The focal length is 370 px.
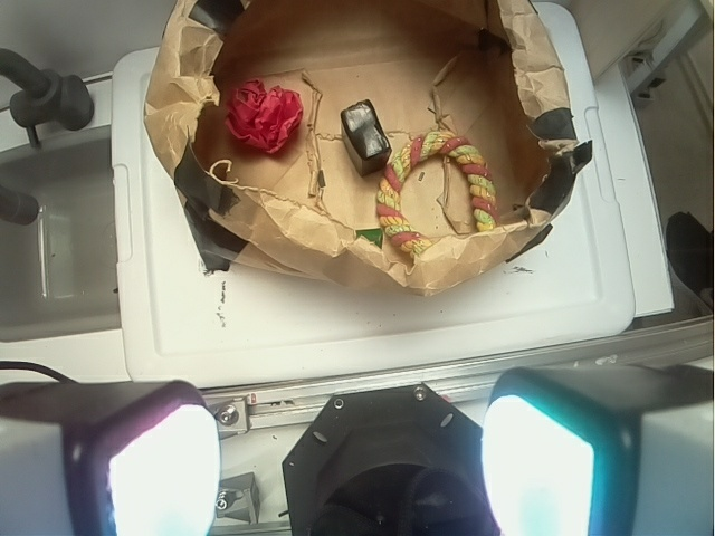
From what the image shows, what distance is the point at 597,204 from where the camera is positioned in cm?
29.7

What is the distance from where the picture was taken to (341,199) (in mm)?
297

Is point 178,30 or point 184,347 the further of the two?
point 184,347

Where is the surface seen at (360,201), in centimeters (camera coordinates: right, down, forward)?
(1.7, -5.8, 29.6)

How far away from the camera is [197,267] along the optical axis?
0.304 meters

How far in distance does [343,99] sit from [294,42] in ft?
0.207

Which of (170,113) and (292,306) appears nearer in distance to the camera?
(170,113)

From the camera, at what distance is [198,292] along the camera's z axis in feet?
0.991

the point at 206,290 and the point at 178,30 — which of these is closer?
the point at 178,30

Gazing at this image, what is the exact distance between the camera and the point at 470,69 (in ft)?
0.974

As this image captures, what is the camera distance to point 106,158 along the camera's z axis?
13.37 inches

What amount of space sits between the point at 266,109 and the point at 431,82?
142 mm

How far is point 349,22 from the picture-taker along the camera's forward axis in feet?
0.955

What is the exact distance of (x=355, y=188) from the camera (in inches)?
11.72

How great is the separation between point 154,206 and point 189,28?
0.155 meters

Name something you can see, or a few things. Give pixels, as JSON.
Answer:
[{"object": "black hexagonal plate", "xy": [384, 446]}]

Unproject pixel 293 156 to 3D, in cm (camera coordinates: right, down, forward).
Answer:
(-3.8, -9.5, 30.0)

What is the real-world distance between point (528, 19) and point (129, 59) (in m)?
0.337
